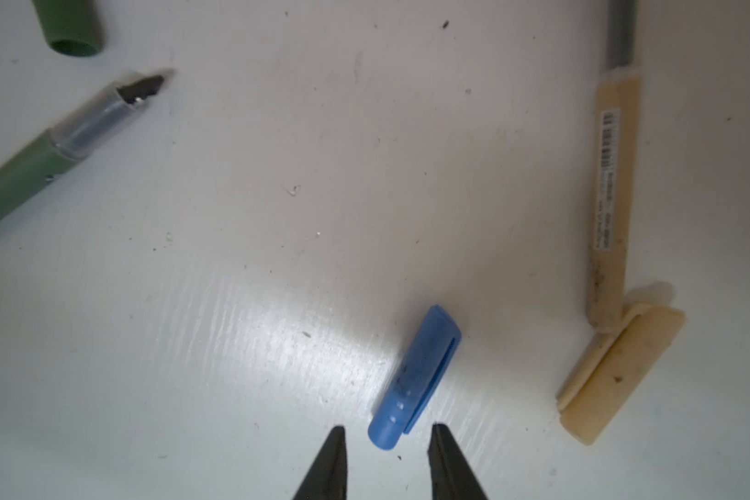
### Of the tan pen cap near 621,377 or the blue pen cap near 415,377, which one would someone be wrong to call the one on the right in this photo?
The blue pen cap.

### If this photo were flipped left-to-right, on which side would the tan pen cap near 621,377 appear, left or right?
Left.

